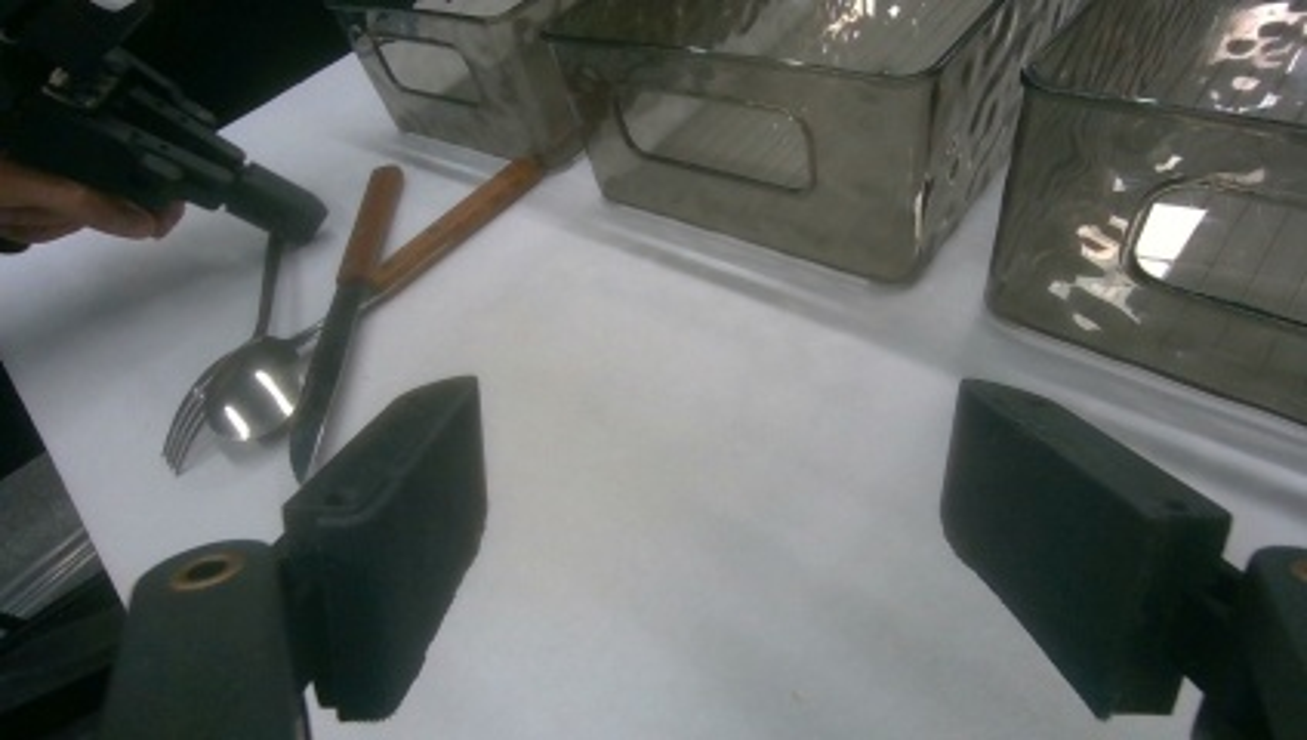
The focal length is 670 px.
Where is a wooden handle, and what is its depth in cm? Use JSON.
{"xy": [519, 177], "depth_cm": 32.2}
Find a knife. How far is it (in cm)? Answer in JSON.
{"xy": [356, 275], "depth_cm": 29.4}
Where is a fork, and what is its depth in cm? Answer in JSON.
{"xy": [189, 420], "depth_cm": 25.7}
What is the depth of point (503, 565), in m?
0.196
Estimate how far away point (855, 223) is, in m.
0.217
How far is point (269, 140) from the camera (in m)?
0.443
